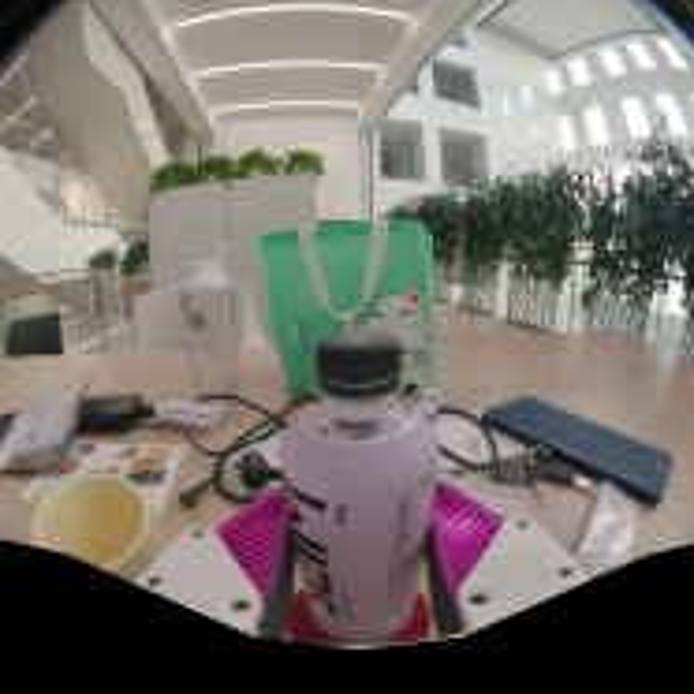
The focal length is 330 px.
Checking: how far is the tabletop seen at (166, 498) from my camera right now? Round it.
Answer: about 25 centimeters
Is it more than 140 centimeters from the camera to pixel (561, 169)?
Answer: yes
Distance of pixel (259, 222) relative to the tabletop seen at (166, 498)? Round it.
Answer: about 269 centimeters
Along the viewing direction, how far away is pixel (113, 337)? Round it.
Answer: about 272 centimeters
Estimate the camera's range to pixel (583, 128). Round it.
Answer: about 320 centimeters
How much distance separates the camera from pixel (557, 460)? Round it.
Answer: about 29 centimeters
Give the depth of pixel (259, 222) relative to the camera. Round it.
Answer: about 258 centimeters
